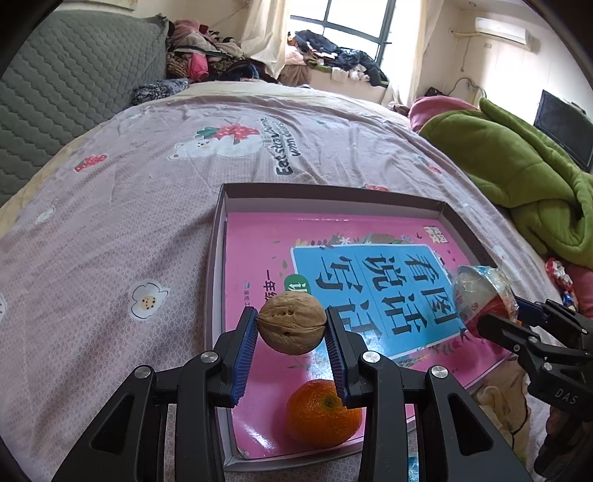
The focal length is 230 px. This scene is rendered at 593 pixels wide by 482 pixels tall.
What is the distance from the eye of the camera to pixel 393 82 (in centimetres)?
207.3

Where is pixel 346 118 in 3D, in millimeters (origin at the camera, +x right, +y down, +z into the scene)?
(162, -415, 595)

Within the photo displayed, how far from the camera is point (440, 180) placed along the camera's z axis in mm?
392

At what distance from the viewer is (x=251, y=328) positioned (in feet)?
0.35

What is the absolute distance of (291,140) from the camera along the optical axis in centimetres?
38.0

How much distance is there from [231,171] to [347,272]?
0.645 feet

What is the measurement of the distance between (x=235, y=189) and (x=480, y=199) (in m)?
0.52

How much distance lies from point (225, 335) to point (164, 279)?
0.09 m

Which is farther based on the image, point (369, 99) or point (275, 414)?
point (369, 99)

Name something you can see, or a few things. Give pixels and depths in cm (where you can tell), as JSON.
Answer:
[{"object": "mauve printed sheet", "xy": [111, 230], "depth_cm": 17.6}, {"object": "shallow box", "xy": [218, 237], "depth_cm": 17.8}, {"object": "orange tangerine", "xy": [321, 412], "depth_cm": 8.9}, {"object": "brown walnut", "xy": [291, 321], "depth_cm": 10.2}, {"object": "green blanket", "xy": [519, 177]}]

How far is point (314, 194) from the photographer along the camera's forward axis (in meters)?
0.24

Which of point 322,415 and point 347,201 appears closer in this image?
point 322,415

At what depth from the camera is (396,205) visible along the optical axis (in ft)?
0.86

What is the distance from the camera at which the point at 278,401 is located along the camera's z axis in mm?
117

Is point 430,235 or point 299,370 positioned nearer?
point 299,370

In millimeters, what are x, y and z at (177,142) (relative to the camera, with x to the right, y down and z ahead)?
(-196, -189, 319)

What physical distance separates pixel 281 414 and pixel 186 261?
134 millimetres

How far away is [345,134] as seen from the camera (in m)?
0.47
